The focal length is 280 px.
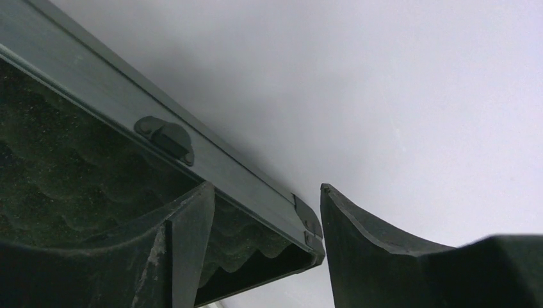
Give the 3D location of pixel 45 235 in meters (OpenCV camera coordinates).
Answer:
(-0.168, 0.060, 0.200)

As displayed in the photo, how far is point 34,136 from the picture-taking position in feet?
0.453

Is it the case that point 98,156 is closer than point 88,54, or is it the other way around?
point 88,54

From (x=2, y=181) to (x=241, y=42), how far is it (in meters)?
0.164

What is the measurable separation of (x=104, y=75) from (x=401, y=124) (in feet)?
0.547

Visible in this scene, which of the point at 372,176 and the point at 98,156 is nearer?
the point at 98,156

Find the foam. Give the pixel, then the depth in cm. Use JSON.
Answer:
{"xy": [63, 180], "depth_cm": 16.1}

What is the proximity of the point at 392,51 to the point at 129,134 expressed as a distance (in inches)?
5.76

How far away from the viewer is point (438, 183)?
7.21 inches

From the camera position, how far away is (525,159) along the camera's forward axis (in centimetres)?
15.1

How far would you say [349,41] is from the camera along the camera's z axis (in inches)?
6.68

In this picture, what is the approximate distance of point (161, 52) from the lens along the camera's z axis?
193 mm

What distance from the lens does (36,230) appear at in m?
0.196

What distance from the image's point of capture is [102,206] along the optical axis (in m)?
0.179

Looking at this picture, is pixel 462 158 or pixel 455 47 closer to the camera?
pixel 455 47

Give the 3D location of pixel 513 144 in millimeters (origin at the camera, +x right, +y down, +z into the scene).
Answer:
(130, -5, 151)

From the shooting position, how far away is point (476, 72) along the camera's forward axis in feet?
0.472

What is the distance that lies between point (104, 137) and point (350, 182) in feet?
0.552
